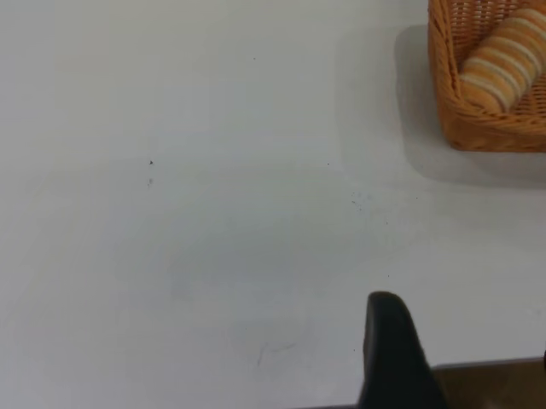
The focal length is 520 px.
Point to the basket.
(x=478, y=128)

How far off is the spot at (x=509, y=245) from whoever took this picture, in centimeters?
Approx. 46.9 cm.

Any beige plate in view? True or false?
False.

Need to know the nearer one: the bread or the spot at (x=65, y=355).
The spot at (x=65, y=355).

